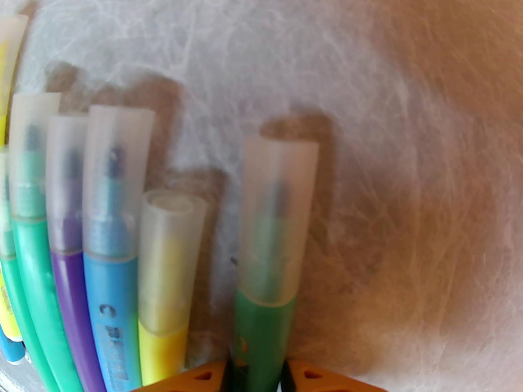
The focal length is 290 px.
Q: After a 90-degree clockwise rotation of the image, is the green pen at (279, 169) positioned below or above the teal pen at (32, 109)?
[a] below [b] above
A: [a] below
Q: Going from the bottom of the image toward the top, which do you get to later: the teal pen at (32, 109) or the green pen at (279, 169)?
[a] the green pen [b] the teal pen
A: [b] the teal pen
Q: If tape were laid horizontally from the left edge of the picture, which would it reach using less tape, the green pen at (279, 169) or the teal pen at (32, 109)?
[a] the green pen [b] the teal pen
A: [b] the teal pen
